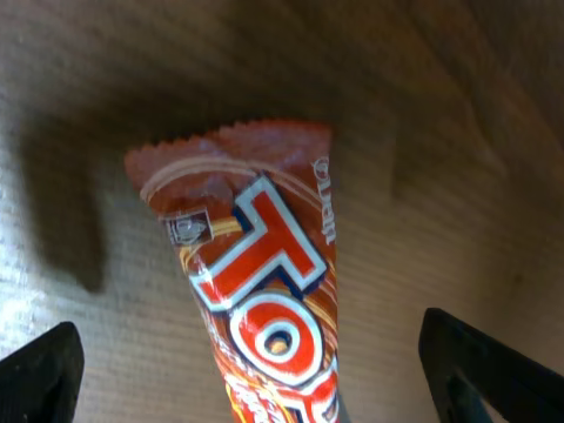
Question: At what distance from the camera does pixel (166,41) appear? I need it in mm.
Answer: 88 millimeters.

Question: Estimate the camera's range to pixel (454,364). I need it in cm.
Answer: 8.3 centimeters.

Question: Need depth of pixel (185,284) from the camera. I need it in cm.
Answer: 11.5 centimeters.

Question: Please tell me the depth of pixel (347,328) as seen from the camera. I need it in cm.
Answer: 15.1 centimeters.

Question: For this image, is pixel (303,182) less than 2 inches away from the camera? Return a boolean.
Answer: False

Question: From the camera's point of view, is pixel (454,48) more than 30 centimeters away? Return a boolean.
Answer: False

